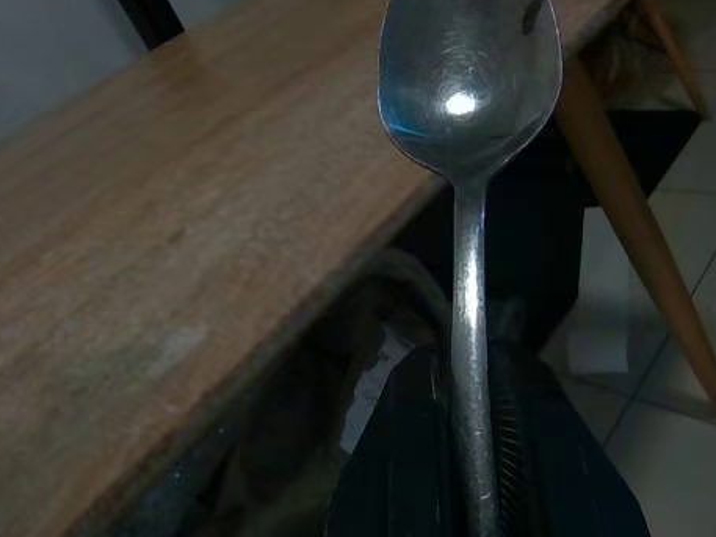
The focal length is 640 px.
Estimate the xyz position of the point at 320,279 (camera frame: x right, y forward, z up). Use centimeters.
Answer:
(-1.5, 26.0, -0.5)

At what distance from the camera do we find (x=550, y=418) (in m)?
0.077

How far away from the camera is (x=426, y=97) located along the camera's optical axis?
124 millimetres

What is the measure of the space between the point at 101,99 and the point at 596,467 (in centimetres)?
76.5

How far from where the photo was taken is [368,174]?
32.0 cm

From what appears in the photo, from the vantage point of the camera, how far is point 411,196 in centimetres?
29.1

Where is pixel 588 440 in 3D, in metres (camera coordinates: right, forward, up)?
(0.028, 0.076, -0.021)

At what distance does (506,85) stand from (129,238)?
29.8 centimetres

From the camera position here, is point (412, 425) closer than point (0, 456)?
Yes

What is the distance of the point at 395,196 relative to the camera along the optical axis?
0.959 ft

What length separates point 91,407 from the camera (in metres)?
0.246

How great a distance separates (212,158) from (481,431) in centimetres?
37.8

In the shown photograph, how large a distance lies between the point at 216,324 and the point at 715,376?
28.11 inches

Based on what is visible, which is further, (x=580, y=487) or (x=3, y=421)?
(x=3, y=421)

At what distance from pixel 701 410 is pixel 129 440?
2.833ft

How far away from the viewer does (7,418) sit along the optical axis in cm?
26.4

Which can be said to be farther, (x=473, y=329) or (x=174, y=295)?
(x=174, y=295)

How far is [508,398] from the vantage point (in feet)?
0.269

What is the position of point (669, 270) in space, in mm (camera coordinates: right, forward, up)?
(334, 667, -2)

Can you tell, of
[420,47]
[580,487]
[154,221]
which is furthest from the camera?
[154,221]

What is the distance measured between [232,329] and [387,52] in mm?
150

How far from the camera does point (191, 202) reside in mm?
379

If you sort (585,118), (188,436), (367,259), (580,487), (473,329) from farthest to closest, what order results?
(585,118), (367,259), (188,436), (473,329), (580,487)
